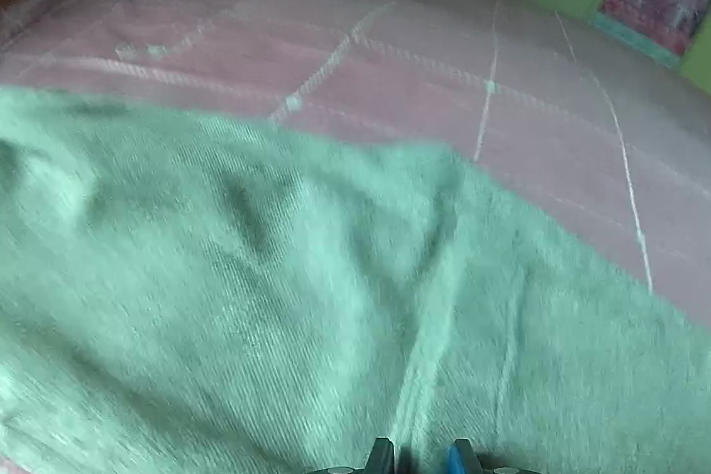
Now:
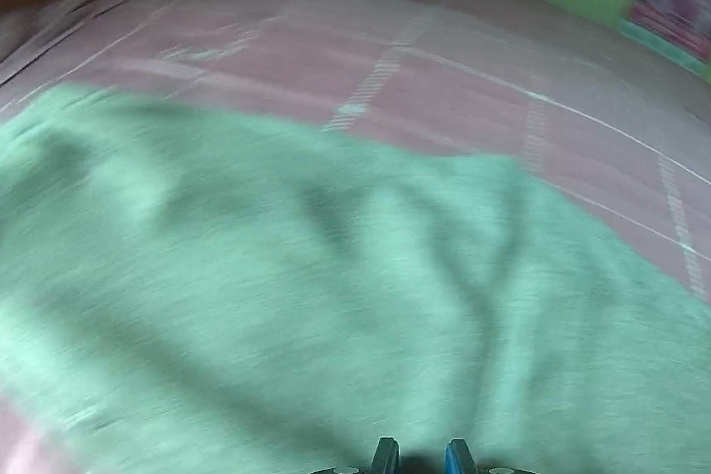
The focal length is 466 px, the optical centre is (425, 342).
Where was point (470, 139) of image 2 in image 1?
[412, 128]
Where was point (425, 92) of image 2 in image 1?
[371, 81]
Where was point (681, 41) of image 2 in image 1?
[656, 34]
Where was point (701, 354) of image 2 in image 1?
[652, 347]
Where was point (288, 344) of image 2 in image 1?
[196, 339]
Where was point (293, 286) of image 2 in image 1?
[206, 280]
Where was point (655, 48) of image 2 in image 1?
[628, 41]
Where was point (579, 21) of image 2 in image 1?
[547, 13]
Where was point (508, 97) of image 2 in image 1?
[459, 85]
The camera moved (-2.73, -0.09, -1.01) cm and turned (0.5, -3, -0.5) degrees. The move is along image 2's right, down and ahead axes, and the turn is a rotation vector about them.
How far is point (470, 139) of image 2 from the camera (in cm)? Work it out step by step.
Match in image 1: (412, 128)
Lens distortion: too large to triangulate
Depth by eye ≈ 35.1 cm
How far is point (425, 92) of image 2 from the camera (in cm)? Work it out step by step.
Match in image 1: (371, 81)
Lens distortion: too large to triangulate
Depth by eye ≈ 38.2 cm
